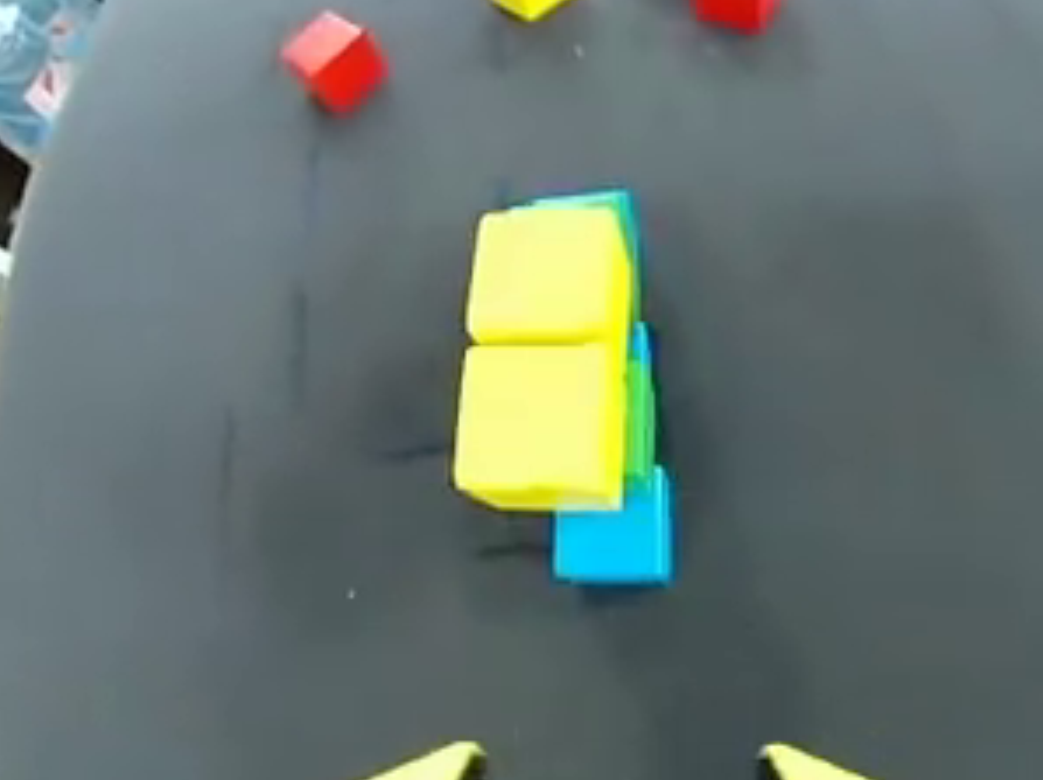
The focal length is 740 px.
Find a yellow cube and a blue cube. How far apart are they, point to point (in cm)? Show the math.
Yellow cube: pixel (540, 407), depth ≈ 14.7 cm
Blue cube: pixel (603, 547), depth ≈ 19.8 cm
Gap across the image ≈ 3.5 cm
Depth gap = 19.8 - 14.7 = 5.1 cm
Distance = sqrt(gap across the image^2 + depth gap^2) = sqrt(3.5^2 + 5.1^2) = 6.2 cm
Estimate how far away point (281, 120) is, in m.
0.287
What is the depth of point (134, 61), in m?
0.323
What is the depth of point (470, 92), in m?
0.273
